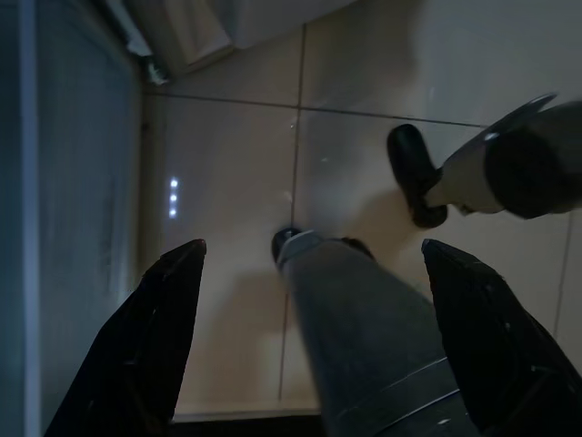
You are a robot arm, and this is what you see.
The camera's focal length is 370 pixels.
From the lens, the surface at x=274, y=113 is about 61 centimeters away.
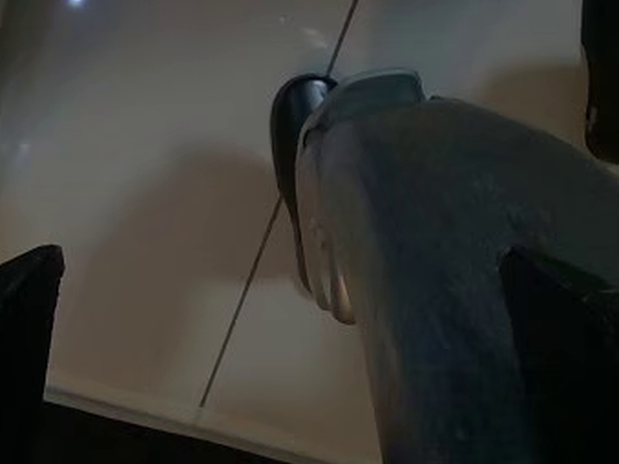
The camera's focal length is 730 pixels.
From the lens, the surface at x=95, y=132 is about 58 centimeters away.
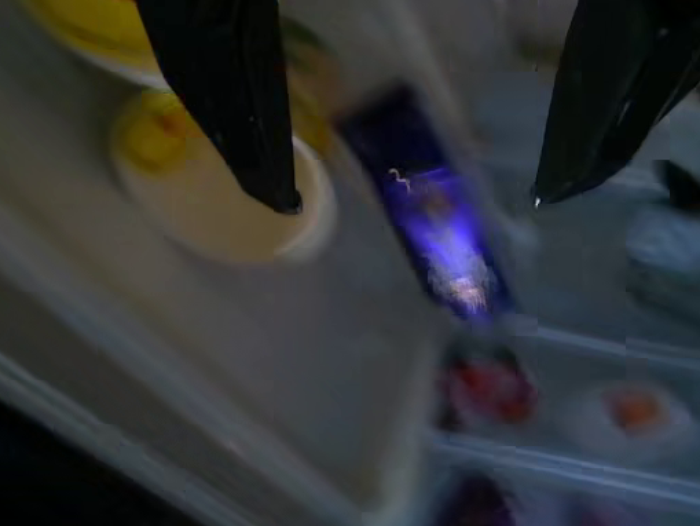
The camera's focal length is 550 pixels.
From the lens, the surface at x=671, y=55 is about 7 centimeters away.
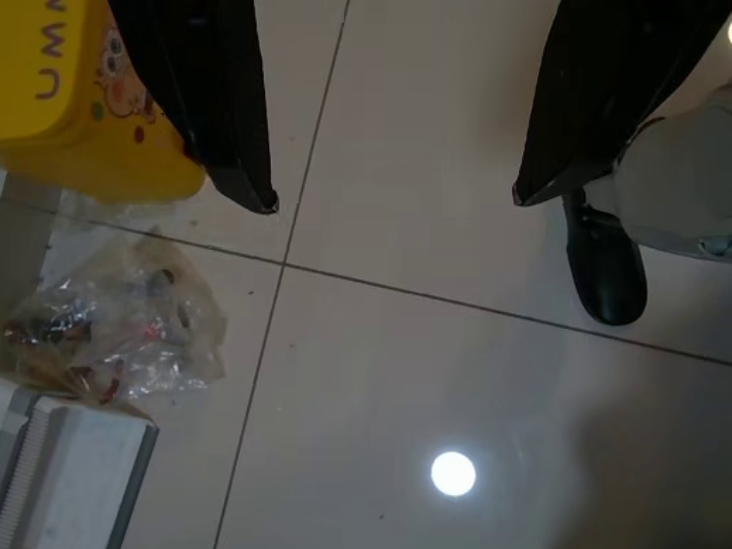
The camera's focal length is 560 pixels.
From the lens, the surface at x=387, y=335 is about 66 centimeters away.
